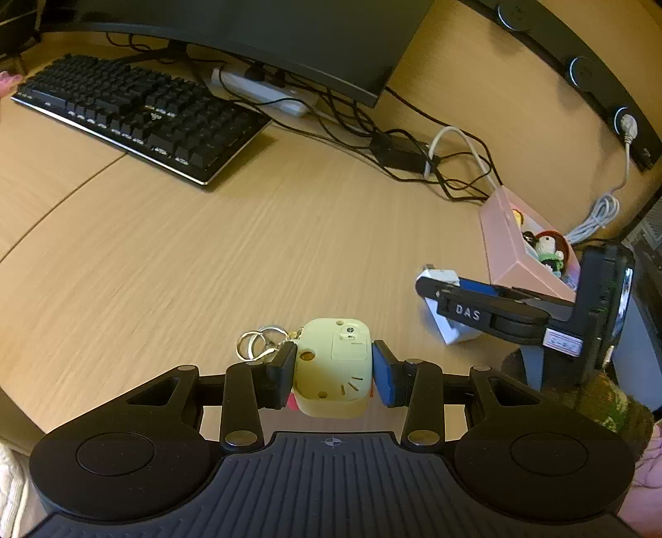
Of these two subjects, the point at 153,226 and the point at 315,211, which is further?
the point at 315,211

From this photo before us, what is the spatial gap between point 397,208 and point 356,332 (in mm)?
272

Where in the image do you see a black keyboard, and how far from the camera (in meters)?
[137,111], 0.250 meters

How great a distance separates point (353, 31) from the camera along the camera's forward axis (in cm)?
28.2

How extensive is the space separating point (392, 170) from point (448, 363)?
303mm

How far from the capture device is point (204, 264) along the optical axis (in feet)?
0.718

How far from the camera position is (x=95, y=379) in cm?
13.6

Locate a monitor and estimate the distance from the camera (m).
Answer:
(289, 37), 0.297 m

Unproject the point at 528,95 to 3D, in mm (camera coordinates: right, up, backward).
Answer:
(326, 295, -374)

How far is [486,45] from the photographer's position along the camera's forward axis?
0.342 metres

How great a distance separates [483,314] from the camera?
0.193m

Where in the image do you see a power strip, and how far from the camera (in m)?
(265, 91), 0.417 m

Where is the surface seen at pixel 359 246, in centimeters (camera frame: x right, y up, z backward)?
(2.6, 2.6, -30.3)

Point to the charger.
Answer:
(448,326)

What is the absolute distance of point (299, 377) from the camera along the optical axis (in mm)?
125

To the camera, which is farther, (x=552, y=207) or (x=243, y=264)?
(x=552, y=207)

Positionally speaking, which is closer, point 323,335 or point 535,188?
point 323,335

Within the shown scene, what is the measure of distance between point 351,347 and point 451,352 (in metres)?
0.169

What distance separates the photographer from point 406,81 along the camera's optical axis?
1.391 feet

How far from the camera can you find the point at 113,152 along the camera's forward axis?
0.798 feet

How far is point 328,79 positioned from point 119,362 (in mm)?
363

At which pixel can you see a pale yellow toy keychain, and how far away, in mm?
[333, 366], 126 mm
